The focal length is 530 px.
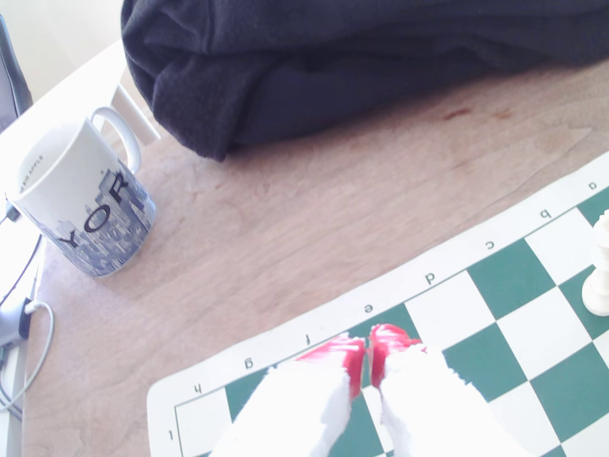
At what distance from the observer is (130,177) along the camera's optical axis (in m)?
0.40

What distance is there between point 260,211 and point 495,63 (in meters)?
0.20

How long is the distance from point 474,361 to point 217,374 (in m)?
0.15

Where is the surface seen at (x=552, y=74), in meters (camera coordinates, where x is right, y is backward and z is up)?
(0.185, -0.338, 0.118)

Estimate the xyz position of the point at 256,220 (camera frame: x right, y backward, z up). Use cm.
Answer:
(-3.3, -36.8, 0.6)

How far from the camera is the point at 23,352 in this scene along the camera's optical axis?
402 mm

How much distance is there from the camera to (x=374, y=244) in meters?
0.31

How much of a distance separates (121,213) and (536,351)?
0.31 m

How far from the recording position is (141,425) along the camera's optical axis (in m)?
0.29

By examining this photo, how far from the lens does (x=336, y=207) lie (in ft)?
1.12

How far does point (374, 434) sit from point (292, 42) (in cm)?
25.3

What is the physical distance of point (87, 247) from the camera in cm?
37.8

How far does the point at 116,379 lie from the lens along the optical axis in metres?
0.33

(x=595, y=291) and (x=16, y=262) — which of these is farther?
(x=16, y=262)

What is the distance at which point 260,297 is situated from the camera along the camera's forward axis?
32.1 cm

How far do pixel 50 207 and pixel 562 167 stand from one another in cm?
35.3

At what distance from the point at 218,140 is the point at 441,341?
221mm

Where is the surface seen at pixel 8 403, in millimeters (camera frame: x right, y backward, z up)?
(-265, -362, -153)

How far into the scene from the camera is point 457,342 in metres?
0.24

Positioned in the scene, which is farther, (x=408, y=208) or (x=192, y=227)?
(x=192, y=227)

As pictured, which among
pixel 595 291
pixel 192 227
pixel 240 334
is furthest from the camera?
pixel 192 227

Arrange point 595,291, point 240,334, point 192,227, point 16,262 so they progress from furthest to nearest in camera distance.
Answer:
point 16,262, point 192,227, point 240,334, point 595,291
